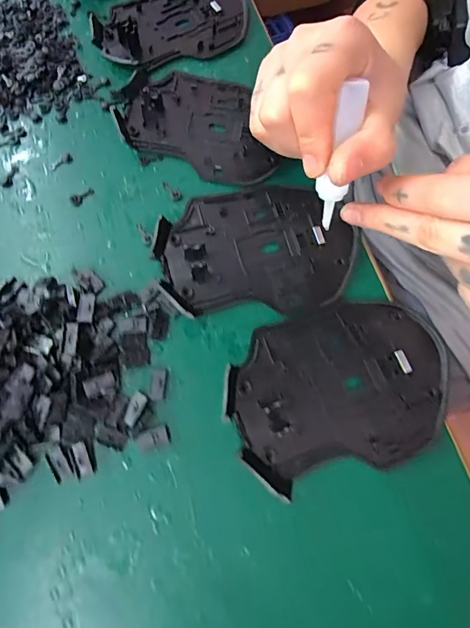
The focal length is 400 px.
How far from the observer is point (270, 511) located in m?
0.211

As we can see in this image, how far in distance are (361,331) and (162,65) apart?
8.29 inches

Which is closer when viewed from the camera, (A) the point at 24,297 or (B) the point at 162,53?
(A) the point at 24,297

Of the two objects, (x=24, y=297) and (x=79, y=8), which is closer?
(x=24, y=297)

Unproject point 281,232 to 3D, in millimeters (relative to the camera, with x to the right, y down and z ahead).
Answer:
(27, -50, 228)

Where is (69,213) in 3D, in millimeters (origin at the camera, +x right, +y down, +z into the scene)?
(-96, -59, 220)

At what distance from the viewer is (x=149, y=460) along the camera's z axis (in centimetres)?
20.8

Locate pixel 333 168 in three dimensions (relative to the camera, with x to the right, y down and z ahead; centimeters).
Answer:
(4.3, -6.5, 16.6)

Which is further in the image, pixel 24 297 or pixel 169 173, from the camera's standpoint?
pixel 169 173

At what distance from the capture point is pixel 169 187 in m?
0.228

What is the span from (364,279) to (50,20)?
0.274 meters

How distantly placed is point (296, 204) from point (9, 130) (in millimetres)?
185

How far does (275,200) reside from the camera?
23.0cm

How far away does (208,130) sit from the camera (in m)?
0.234

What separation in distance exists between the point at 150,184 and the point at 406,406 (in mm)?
180

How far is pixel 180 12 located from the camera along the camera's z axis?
0.246 metres

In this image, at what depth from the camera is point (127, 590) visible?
0.661 feet

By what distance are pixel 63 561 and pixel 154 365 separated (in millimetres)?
83

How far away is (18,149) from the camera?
22.2 cm

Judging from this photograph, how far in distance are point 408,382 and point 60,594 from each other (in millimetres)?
179

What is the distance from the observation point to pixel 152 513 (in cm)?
20.6
